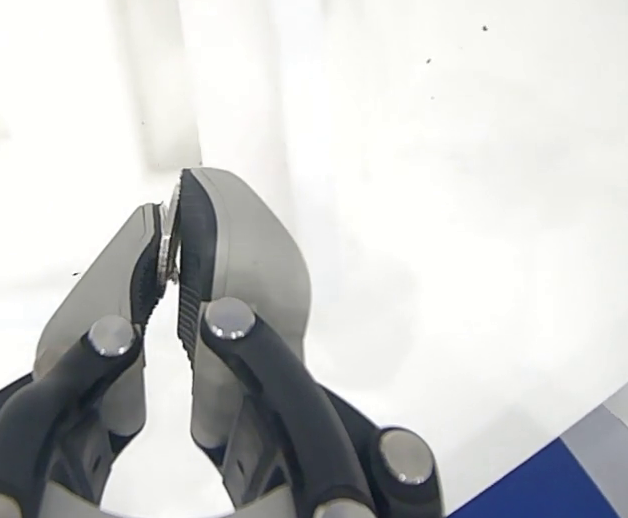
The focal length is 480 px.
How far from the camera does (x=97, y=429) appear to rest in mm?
77

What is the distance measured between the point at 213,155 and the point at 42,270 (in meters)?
0.109

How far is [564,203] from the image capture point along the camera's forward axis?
236mm

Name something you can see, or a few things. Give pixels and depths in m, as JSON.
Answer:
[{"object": "key", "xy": [163, 261], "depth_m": 0.112}]

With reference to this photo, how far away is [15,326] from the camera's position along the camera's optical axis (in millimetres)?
227

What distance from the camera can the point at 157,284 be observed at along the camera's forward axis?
111mm

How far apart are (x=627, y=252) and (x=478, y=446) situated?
12.6 centimetres

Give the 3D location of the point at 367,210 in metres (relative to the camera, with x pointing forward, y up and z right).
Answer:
(0.224, 0.021, 0.022)

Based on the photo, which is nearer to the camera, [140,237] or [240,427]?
[240,427]

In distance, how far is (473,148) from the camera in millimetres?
217

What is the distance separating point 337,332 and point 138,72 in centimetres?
15.8

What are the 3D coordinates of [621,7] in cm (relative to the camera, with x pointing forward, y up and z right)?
(19.9, 9.6, 11.8)

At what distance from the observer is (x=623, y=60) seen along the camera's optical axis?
8.25 inches

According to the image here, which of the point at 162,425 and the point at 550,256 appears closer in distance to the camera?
the point at 550,256

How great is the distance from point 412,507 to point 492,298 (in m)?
0.193

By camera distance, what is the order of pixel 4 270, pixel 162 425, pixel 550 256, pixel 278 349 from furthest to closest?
1. pixel 162 425
2. pixel 550 256
3. pixel 4 270
4. pixel 278 349

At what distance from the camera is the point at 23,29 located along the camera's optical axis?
14.2 centimetres

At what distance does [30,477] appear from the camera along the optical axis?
0.192ft
